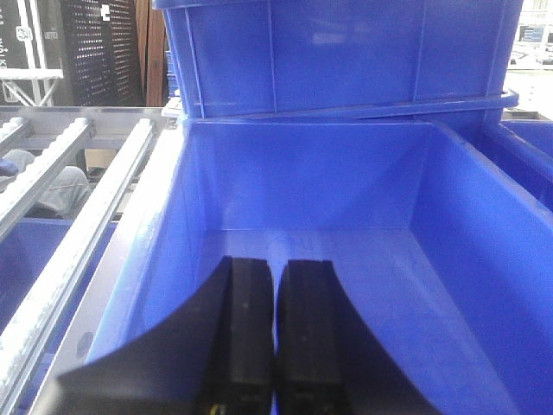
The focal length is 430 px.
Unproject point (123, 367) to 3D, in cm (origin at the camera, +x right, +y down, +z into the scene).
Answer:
(-2.2, 2.8, 6.6)

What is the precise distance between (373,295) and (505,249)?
16.1 centimetres

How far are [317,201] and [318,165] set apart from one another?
5.5 cm

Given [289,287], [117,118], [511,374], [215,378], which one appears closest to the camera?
[215,378]

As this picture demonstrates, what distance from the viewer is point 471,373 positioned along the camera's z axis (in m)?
0.423

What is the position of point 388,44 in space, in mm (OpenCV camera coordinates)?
(155, -184, 550)

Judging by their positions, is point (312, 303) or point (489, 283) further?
point (489, 283)

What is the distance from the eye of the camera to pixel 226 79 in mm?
554

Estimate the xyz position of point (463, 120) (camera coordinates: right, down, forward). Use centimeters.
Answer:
(27.4, -9.5, 60.2)

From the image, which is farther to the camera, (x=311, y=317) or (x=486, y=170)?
(x=486, y=170)

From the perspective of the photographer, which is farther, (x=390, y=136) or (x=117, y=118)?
(x=117, y=118)

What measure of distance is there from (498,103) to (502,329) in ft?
1.051

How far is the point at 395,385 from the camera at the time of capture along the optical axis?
70 millimetres

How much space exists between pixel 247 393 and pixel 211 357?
0.41 inches

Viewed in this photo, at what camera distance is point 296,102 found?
0.576 metres

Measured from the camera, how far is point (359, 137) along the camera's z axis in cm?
57.8

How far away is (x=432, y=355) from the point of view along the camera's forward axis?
17.43 inches

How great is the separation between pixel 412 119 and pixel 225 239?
1.023 ft

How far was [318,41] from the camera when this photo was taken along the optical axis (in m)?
0.541

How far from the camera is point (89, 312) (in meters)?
0.312

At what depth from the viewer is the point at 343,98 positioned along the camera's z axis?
0.579 meters

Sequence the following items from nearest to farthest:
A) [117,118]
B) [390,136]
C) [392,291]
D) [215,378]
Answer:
1. [215,378]
2. [392,291]
3. [390,136]
4. [117,118]

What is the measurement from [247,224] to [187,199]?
0.543ft
